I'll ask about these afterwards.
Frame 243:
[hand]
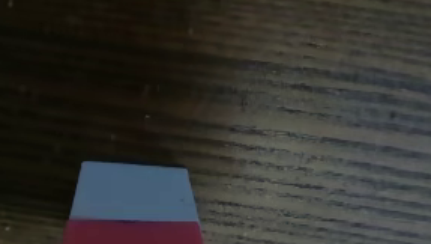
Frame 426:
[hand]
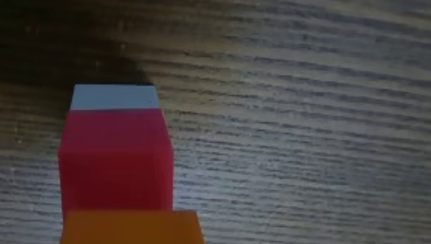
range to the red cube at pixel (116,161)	10.6 cm.
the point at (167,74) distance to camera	15.6 cm.
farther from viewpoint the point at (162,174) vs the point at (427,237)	The point at (427,237).
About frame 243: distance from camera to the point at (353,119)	12.4 cm.
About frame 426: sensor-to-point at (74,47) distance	14.6 cm.
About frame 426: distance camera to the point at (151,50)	15.2 cm.
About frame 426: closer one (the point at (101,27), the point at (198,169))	The point at (101,27).
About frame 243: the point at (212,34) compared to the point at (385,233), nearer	The point at (212,34).
